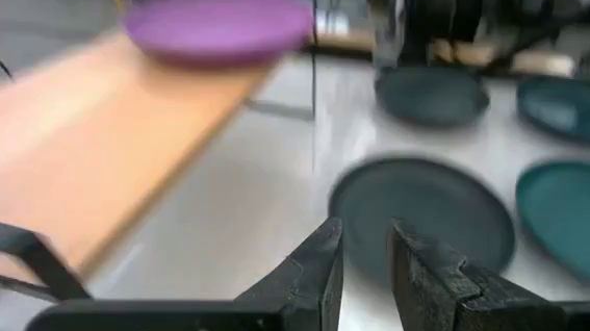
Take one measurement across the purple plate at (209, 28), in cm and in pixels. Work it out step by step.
True span: about 17.4 cm
Opposite edges: (126, 28), (310, 28)
Span in pixels = 310 - 126 = 184 px
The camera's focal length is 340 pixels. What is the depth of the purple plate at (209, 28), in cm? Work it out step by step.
Depth = focal length * true span / span in pixels = 340 * 17.4 / 184 = 32.2 cm
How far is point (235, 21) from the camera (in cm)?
36.3
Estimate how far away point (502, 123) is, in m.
0.533
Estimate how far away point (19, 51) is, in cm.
235.7
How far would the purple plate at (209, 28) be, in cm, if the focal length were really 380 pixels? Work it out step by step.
Depth = focal length * true span / span in pixels = 380 * 17.4 / 184 = 35.9 cm
